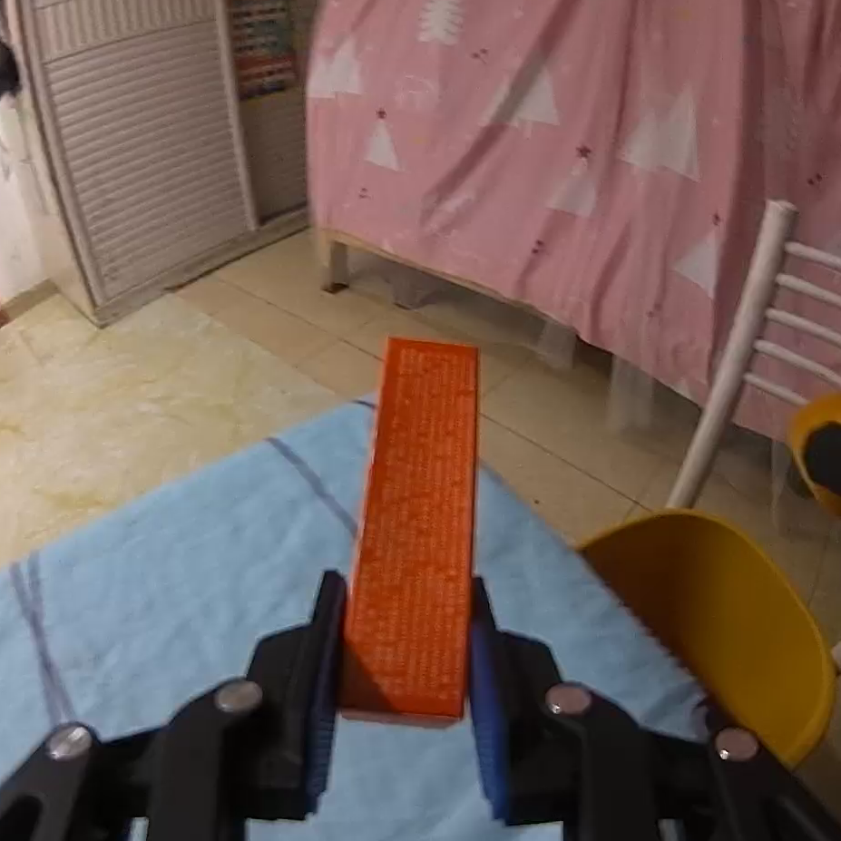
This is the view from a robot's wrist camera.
For this image, determine the depth of the long orange box. Give it in mm.
Answer: 113 mm
For the white metal chair and the pink curtain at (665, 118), whose distance to the camera is larger?
Answer: the pink curtain
Calculate the distance from the white metal chair at (739, 344) to the pink curtain. Give it in mm.
Answer: 826 mm
How much distance lies between the blue-clothed table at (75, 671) and the long orange box at (417, 517), point to point (mm)?
Answer: 202 mm
Is the long orange box more than 56 mm wide, edge to edge? Return a boolean.
Answer: false
